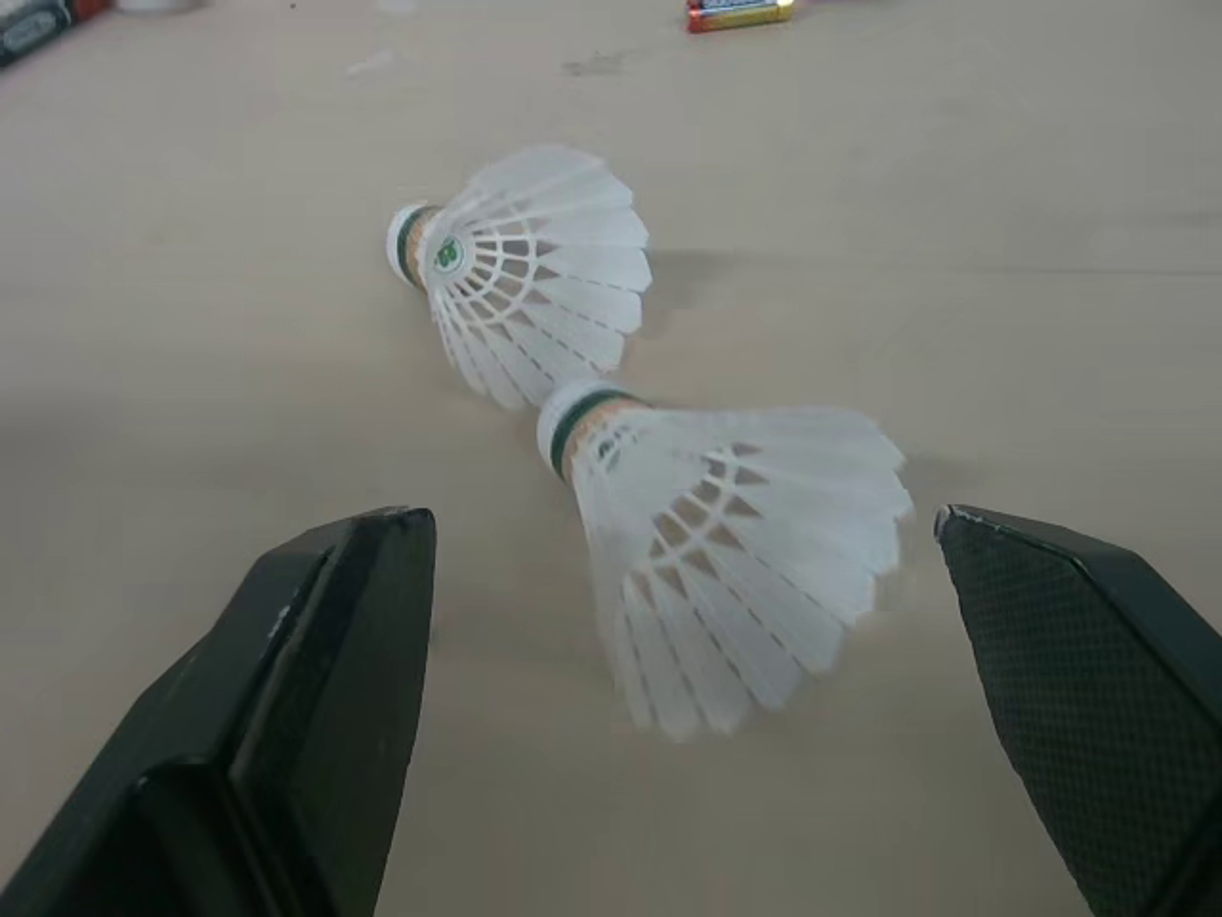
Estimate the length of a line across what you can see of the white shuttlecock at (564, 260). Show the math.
Physical span ≈ 6.5 cm
Edges: (438, 324), (640, 223)
Apparent span = √((640 - 438)² + (324 - 223)²) = 226 px
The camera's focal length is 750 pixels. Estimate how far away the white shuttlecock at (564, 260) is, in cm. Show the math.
Distance = focal length · physical span / apparent span = 750 · 6.5 / 226 = 21.6 cm
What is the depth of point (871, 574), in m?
0.149
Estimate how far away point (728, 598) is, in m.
0.145
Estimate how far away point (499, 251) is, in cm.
21.2
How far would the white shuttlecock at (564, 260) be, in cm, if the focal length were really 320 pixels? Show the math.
Distance = focal length · physical span / apparent span = 320 · 6.5 / 226 = 9.2 cm
